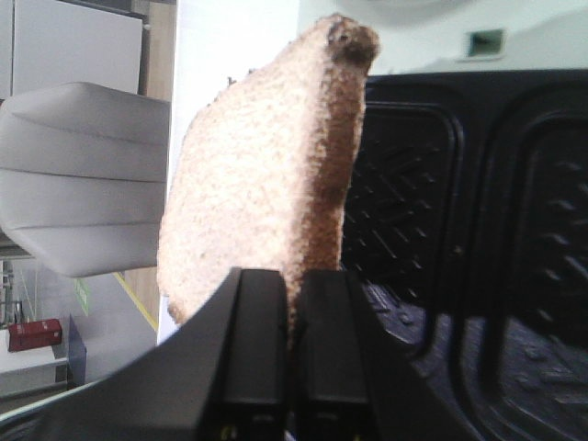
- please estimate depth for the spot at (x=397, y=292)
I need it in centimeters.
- 20.5cm
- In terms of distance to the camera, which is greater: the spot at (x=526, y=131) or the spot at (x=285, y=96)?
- The spot at (x=526, y=131)
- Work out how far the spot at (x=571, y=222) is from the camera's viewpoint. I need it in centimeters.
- 15.0cm
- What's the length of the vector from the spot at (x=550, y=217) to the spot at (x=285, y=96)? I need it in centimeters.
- 9.9cm
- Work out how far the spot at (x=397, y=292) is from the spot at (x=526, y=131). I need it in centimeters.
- 8.7cm
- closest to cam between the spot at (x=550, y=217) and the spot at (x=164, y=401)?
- The spot at (x=164, y=401)
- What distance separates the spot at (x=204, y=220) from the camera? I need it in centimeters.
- 17.7cm
